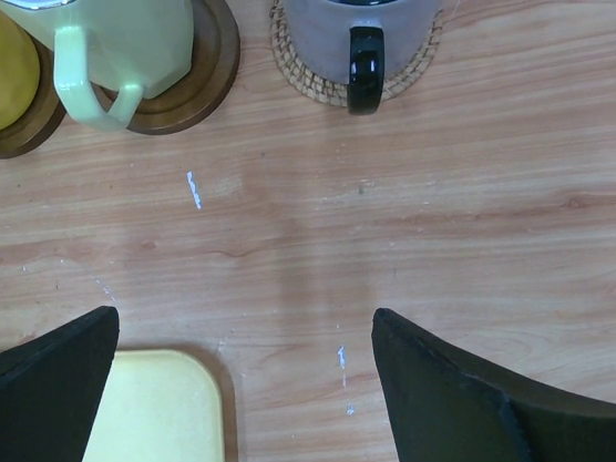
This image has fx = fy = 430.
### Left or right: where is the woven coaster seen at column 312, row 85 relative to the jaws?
Right.

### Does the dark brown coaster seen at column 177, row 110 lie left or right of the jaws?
Left.

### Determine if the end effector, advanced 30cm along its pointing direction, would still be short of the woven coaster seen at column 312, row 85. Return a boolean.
False

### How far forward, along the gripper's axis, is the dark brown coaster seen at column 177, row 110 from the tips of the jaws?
7in.

